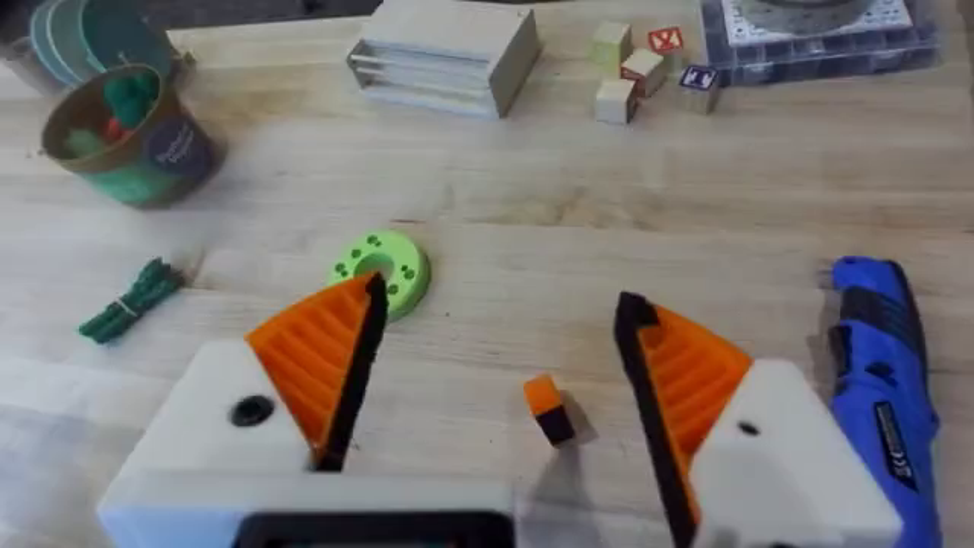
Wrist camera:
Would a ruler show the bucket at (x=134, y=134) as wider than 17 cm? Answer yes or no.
No.

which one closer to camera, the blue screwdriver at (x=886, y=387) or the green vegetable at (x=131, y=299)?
The blue screwdriver.

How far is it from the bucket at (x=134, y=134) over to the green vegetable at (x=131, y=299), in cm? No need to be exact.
16 cm.

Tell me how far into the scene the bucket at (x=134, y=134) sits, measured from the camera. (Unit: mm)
539 mm.

